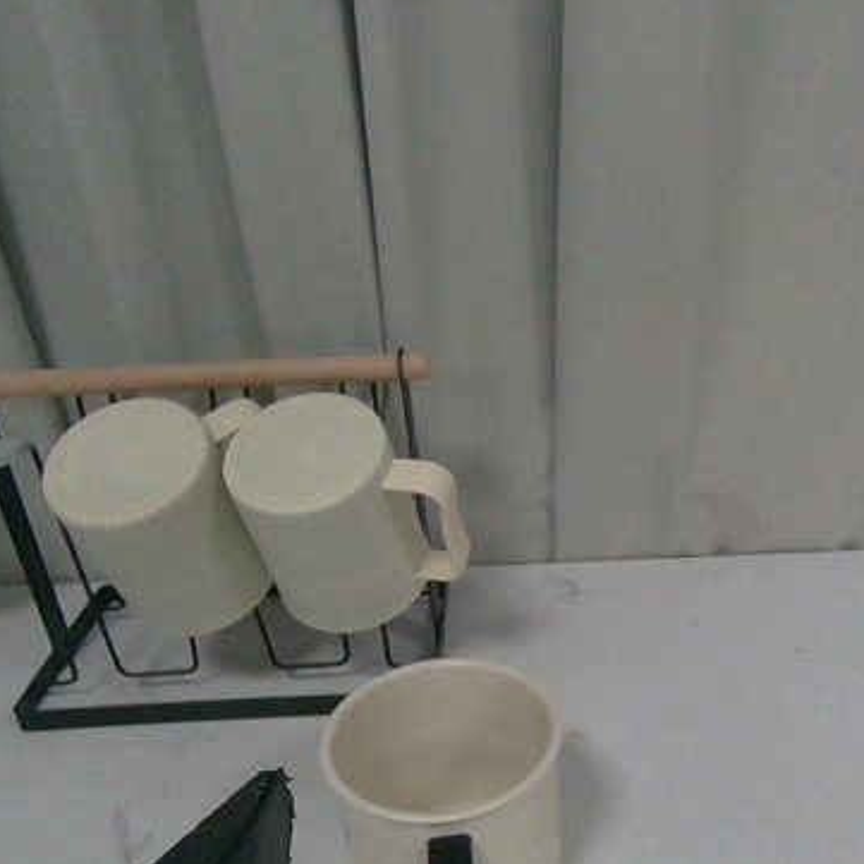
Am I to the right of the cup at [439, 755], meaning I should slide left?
yep
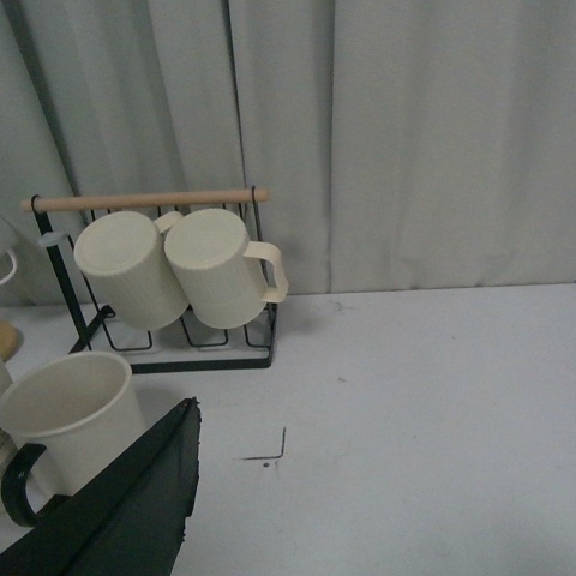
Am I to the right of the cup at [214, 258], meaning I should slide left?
yep
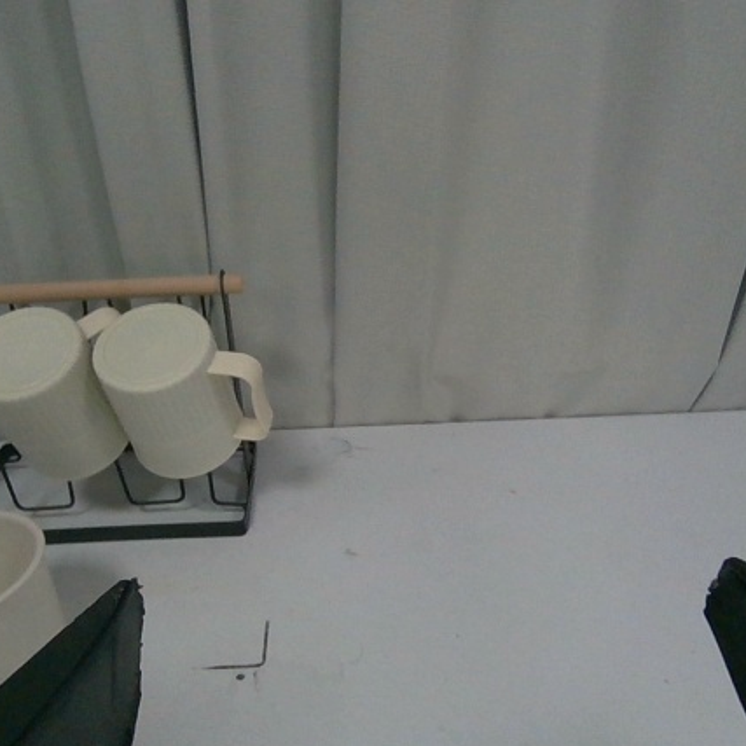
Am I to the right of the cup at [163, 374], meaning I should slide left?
yep
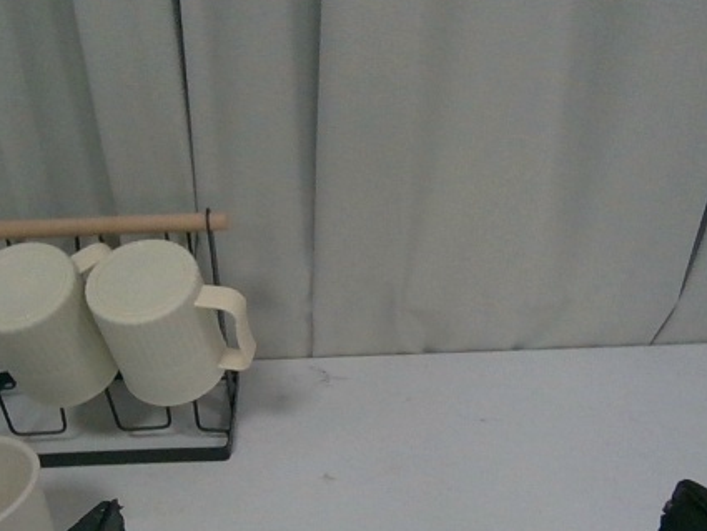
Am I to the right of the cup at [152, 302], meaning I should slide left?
yep
